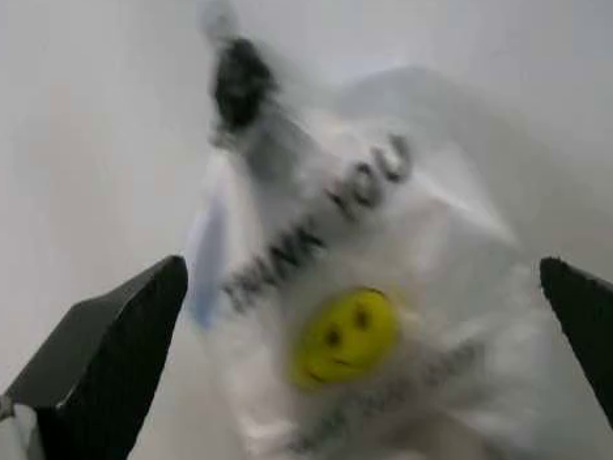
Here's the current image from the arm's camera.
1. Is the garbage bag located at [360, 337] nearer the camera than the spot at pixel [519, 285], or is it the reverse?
The spot at pixel [519, 285].
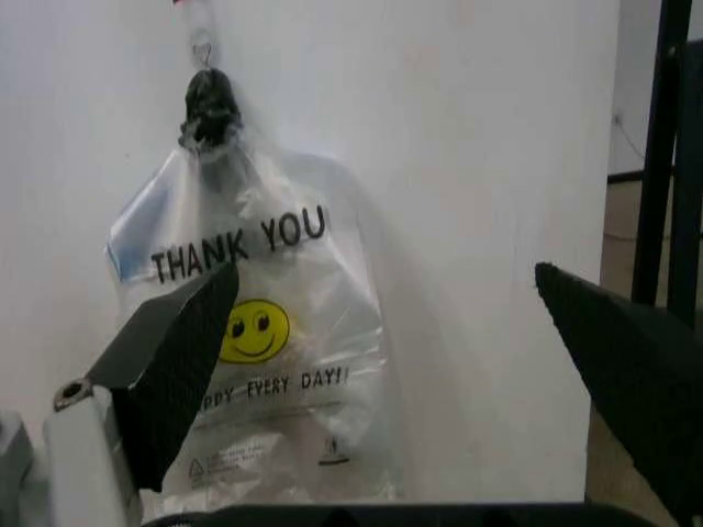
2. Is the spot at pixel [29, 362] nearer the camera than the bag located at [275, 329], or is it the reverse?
The bag located at [275, 329].
